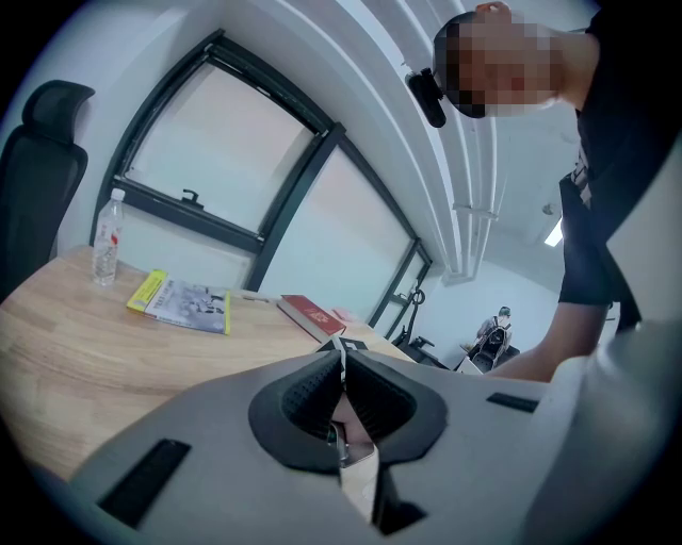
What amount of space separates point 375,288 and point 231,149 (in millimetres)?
1896

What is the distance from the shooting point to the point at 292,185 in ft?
2.800

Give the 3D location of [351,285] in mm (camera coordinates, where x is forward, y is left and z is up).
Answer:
(1658, -93, -148)

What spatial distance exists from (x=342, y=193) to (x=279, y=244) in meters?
0.611

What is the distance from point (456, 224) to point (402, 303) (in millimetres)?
1587

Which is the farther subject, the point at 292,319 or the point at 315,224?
the point at 315,224

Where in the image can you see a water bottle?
(104, 240)

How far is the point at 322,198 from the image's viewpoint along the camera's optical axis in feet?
3.534

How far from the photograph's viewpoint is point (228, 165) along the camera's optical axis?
0.640 m

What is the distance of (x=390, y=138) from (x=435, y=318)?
344.6cm

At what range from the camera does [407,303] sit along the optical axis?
2816 mm

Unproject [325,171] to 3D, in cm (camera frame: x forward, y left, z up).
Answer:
(100.8, 11.5, 69.4)

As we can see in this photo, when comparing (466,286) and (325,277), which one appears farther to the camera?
(466,286)

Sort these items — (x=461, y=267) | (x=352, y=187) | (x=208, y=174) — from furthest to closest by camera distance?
(x=461, y=267) > (x=352, y=187) > (x=208, y=174)

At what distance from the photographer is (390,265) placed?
199.8 centimetres

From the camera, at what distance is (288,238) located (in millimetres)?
1034

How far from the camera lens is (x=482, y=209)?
1.116m

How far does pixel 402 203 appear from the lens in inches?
60.92
